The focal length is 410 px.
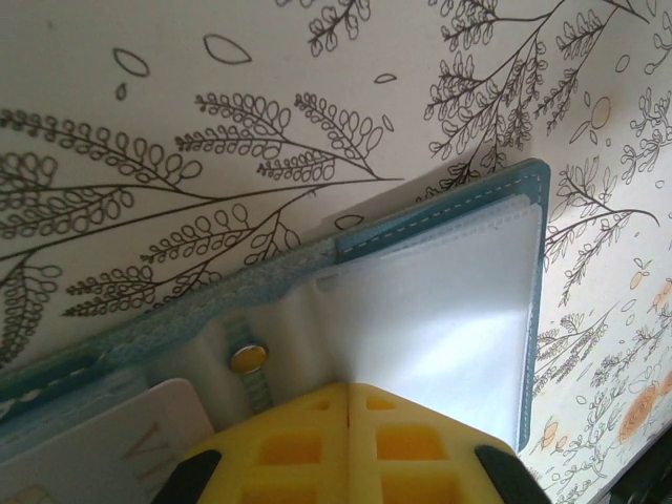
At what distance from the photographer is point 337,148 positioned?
7.5 centimetres

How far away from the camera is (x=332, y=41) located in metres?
0.067

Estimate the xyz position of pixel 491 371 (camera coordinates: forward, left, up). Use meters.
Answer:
(0.126, -0.047, -0.037)

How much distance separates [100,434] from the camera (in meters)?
0.065

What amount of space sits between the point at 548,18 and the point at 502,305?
0.235 ft

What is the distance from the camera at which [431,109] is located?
8.3cm

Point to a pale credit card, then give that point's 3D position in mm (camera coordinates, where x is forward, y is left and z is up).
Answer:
(110, 435), at (66, 37, -30)

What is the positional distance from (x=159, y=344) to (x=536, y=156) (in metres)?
0.098

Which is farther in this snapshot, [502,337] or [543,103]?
[502,337]

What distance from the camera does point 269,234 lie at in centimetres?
7.3

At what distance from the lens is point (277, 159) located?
69mm

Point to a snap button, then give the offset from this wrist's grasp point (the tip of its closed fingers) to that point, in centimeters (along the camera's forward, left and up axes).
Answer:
(249, 360), offset (-1.7, 1.9, 1.4)

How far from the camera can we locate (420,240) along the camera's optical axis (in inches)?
3.51

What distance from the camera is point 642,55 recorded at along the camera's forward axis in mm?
116

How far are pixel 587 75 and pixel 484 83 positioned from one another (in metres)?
0.039

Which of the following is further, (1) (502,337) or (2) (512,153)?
(1) (502,337)

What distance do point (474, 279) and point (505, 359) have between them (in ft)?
0.135

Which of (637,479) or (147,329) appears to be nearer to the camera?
(147,329)

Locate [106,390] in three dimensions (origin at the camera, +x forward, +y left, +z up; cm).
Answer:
(6.4, 3.7, -2.2)
